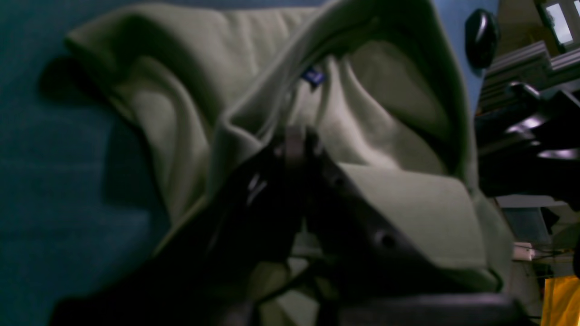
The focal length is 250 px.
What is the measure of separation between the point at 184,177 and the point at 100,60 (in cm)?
5.5

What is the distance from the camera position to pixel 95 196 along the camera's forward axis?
89 millimetres

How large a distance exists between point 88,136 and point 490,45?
0.506 meters

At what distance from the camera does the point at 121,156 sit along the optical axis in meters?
0.096

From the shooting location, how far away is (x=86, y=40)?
0.301 ft

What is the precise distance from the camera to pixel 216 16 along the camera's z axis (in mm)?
127

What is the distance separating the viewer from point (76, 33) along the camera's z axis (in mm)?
90

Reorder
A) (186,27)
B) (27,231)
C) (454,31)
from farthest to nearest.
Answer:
1. (454,31)
2. (186,27)
3. (27,231)

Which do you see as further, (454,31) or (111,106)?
(454,31)

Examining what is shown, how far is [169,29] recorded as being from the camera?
107mm

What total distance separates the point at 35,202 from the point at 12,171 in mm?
12

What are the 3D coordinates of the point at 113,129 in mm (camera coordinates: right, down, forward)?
(-71, -14, 96)

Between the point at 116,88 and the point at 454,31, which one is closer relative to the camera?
the point at 116,88

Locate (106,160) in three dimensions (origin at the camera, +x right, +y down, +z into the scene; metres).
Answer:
(-0.072, -0.002, 0.093)

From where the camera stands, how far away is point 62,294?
79 millimetres

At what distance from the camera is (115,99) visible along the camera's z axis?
0.099 m

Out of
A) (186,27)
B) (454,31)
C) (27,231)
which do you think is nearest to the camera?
(27,231)

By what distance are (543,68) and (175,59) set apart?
0.868 m

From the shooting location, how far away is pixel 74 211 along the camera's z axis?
0.085m

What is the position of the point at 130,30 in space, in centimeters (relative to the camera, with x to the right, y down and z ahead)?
(-6.8, -5.6, 10.0)

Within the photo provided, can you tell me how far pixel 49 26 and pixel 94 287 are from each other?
0.319 feet

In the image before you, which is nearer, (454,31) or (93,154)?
(93,154)

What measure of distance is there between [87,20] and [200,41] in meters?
0.043
